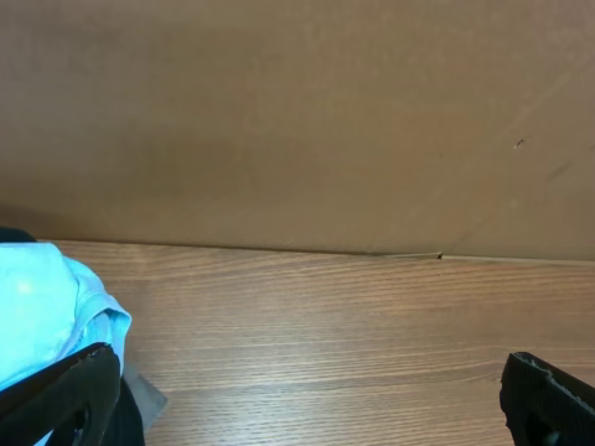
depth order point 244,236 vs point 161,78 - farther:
point 244,236
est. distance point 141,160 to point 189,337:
21 centimeters
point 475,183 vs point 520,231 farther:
point 520,231
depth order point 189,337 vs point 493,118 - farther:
point 189,337
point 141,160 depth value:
34 centimeters
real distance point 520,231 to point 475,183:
18 centimeters
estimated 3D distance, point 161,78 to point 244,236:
25 centimeters
